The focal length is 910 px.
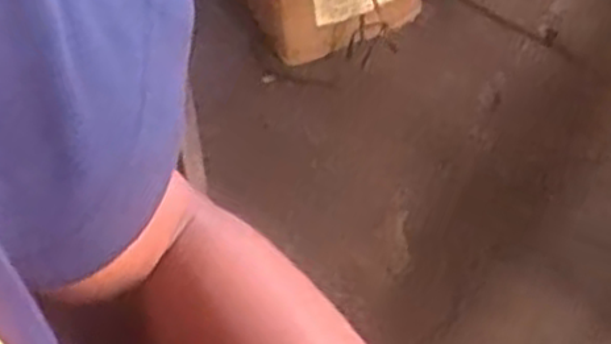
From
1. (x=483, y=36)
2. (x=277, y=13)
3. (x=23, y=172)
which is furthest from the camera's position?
(x=483, y=36)

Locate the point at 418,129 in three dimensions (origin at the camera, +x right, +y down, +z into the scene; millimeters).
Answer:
(222, -83, 1782)

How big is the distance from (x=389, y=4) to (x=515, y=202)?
0.477 metres

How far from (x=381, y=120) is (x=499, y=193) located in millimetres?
288

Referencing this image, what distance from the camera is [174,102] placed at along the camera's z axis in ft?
1.090

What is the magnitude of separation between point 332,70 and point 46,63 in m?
1.598

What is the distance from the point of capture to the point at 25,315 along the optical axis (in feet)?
0.841

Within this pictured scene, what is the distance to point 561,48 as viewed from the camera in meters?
1.962

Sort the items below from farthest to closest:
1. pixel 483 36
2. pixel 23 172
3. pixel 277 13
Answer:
pixel 483 36 → pixel 277 13 → pixel 23 172

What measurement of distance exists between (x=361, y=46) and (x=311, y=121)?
0.195 meters

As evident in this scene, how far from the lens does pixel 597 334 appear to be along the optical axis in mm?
1479

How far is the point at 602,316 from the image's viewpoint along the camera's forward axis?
148.7 cm

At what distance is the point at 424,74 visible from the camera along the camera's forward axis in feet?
6.159

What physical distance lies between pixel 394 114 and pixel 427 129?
0.241 feet

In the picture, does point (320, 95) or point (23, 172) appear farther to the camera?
point (320, 95)

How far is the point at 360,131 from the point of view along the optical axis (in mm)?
1779

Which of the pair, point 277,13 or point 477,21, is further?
point 477,21

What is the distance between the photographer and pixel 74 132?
27.9 centimetres

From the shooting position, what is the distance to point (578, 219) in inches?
61.03

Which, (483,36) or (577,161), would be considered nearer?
(577,161)

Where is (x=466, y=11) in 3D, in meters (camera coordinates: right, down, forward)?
(0.354, -0.352, 1.984)

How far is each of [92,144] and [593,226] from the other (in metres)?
1.374

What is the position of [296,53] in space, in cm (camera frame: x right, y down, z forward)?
(-1.6, -23.5, 181.9)
